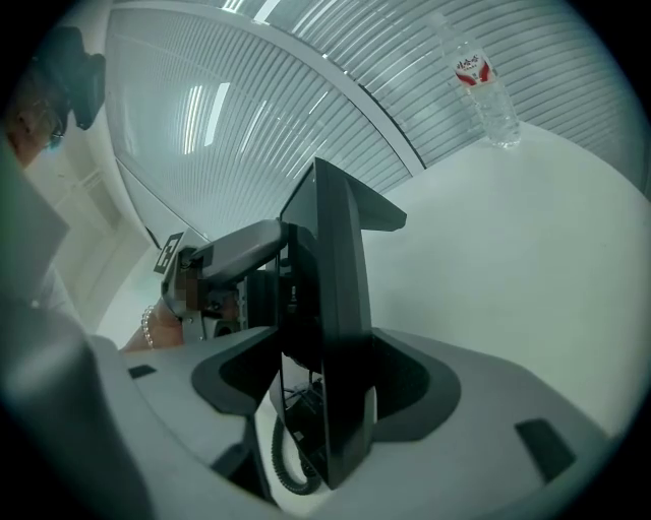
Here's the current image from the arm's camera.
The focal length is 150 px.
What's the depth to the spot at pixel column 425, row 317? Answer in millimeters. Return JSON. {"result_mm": 141}
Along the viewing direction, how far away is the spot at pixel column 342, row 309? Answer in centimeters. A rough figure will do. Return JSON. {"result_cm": 9}
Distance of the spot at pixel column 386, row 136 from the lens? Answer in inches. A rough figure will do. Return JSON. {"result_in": 10}
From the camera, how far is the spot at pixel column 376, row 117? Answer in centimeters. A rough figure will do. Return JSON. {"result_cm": 24}
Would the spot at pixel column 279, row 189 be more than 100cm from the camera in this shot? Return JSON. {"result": false}
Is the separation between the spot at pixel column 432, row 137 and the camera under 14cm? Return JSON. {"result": false}
